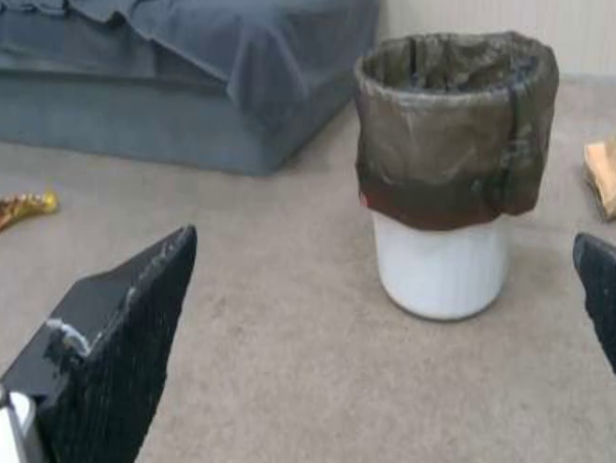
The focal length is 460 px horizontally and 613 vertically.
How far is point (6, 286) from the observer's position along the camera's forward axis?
0.856 meters

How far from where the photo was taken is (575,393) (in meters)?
0.526

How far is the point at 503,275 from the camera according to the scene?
65.5 centimetres

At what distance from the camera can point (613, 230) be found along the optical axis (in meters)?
0.760

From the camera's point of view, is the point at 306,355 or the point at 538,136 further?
the point at 306,355

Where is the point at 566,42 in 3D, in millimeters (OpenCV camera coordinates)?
(800, -436, 1377)

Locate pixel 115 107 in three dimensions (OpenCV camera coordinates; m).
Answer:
(-0.489, -0.236, 1.206)

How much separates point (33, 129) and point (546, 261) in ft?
4.569

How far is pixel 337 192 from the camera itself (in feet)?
3.237

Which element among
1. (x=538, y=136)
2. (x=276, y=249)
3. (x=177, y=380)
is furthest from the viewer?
(x=276, y=249)

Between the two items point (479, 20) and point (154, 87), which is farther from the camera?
point (479, 20)

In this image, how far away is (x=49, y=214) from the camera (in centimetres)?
106.0

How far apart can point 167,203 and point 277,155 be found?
0.853ft

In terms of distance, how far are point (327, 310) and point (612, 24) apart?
1.198m

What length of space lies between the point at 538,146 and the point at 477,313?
200 mm

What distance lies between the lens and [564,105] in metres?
1.208

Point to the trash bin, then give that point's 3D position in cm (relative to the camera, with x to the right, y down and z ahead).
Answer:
[450, 173], at (17.2, -5.2, 54.5)

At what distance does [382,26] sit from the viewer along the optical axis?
161.0cm
